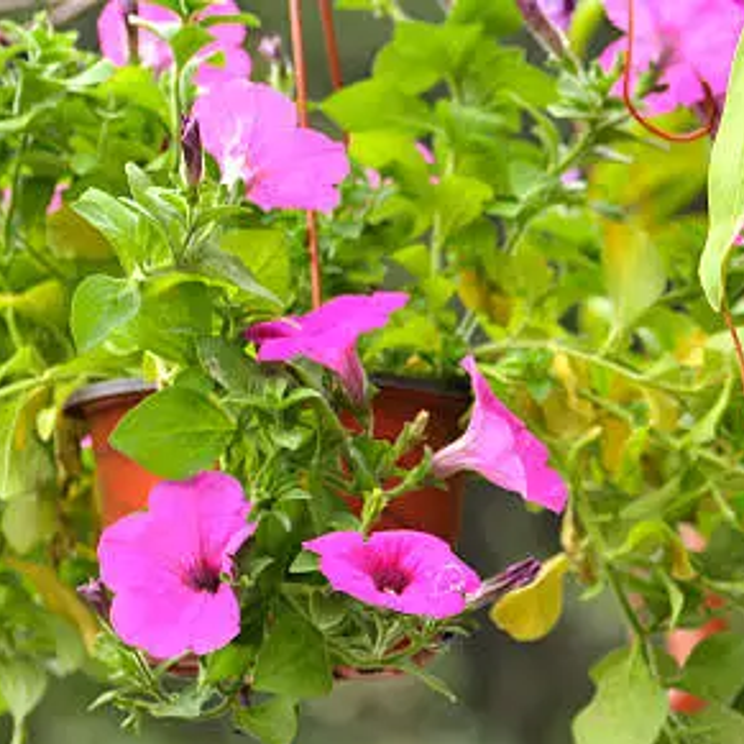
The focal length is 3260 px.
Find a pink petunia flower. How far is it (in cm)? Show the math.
Position in the image: (177, 566)
Opposite edges: (152, 655), (208, 474)
Apparent span = √((208 − 152)² + (655 − 474)²) = 189 px
True span ≈ 6.5 cm
Distance from the camera = focal length × true span / apparent span = 3260 × 6.5 / 189 = 112.1 cm
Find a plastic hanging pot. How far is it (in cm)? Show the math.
Position in the image: (389, 423)
Opposite edges: (93, 443), (456, 438)
Apparent span = √((456 − 93)² + (443 − 438)²) = 363 px
True span ≈ 13.3 cm
Distance from the camera = focal length × true span / apparent span = 3260 × 13.3 / 363 = 119.4 cm
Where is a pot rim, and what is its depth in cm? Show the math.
Position in the image: (152, 387)
Opposite edges: (65, 402), (469, 387)
Apparent span = √((469 − 65)² + (402 − 387)²) = 404 px
True span ≈ 14.9 cm
Distance from the camera = focal length × true span / apparent span = 3260 × 14.9 / 404 = 120.2 cm
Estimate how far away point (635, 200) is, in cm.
140.6
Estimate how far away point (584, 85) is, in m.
1.258
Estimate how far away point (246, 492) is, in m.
1.140
